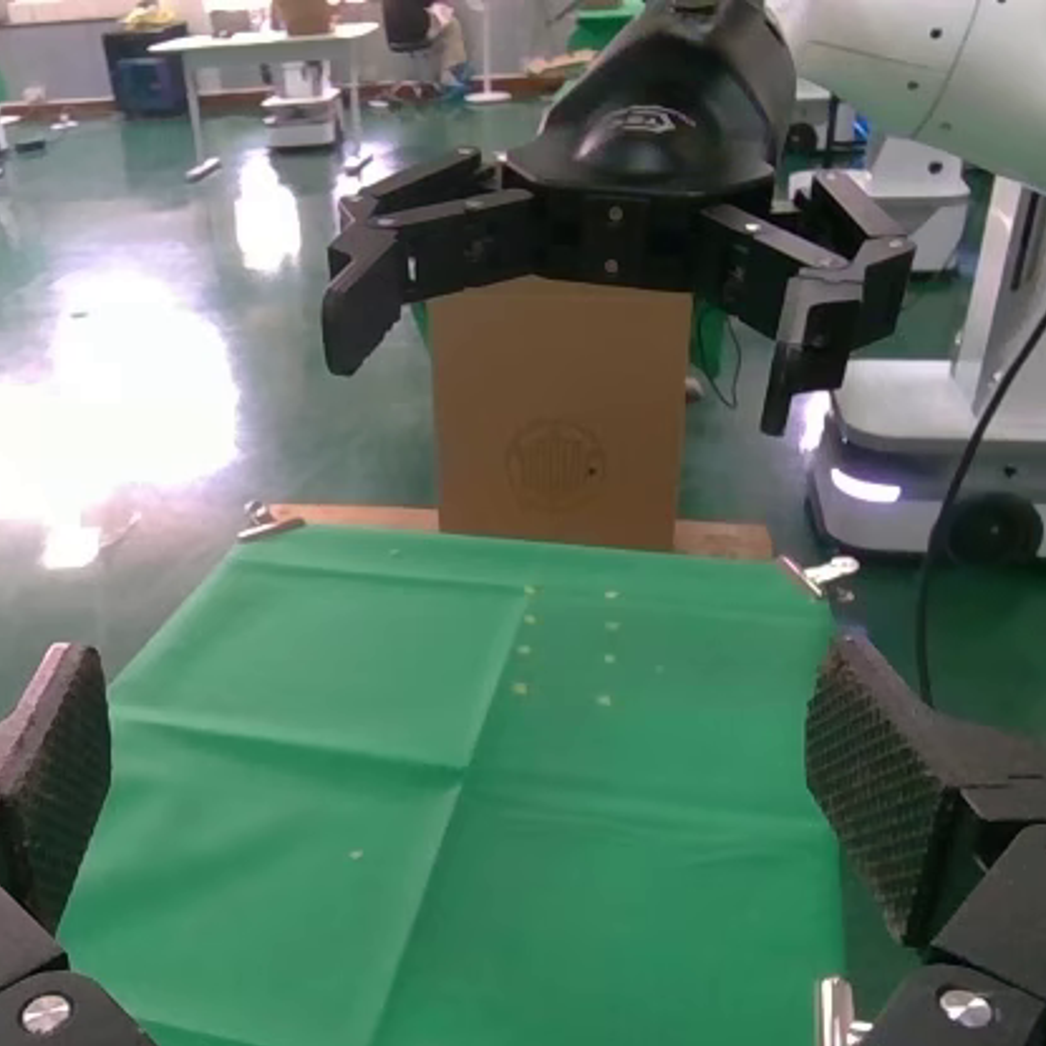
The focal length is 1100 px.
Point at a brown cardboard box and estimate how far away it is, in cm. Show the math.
Position in the image: (558, 351)
Endpoints: (434, 401), (683, 420)
Apparent size = √((683 − 434)² + (420 − 401)²) = 250 px
Real size ≈ 33.7 cm
Depth = focal length × real size / apparent size = 1100 × 33.7 / 250 = 148.3 cm
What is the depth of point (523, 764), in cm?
82.1
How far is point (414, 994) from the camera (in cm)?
65.3
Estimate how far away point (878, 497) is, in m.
2.11
